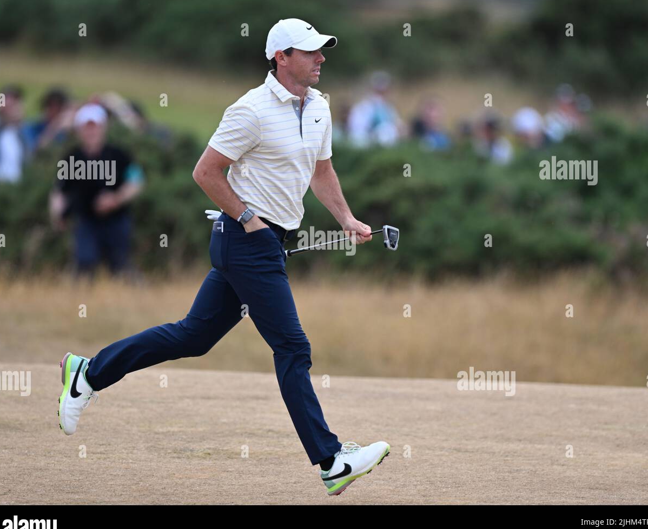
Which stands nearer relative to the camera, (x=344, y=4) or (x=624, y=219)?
(x=624, y=219)

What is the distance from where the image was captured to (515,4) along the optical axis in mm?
76495

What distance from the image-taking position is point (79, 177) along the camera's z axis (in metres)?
13.6

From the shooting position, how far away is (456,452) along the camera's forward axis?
754 centimetres

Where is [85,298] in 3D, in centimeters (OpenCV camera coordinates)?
(-272, 38, 1415)

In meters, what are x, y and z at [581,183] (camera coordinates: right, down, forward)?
(3.70, -1.16, 17.81)

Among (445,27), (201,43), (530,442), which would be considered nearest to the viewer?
(530,442)

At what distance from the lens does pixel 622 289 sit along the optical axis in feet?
50.0

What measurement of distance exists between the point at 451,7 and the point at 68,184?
48798 mm

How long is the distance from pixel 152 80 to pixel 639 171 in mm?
29549

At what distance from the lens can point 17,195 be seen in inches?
630

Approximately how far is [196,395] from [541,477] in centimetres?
293

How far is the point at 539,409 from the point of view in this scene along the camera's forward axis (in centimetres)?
899

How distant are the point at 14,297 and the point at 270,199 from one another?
860 centimetres

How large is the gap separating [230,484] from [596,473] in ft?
6.97

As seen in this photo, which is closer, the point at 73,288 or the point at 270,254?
the point at 270,254

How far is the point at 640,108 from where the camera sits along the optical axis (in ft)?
121

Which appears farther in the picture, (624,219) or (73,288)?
(624,219)

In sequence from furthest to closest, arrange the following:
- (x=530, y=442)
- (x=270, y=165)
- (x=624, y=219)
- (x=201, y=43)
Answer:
(x=201, y=43)
(x=624, y=219)
(x=530, y=442)
(x=270, y=165)

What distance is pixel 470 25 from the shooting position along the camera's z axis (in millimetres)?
57625

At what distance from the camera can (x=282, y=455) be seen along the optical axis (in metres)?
7.36

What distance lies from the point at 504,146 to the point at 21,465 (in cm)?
1423

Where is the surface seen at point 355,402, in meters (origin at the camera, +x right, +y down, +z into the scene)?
(0.23, 1.00, 8.97)
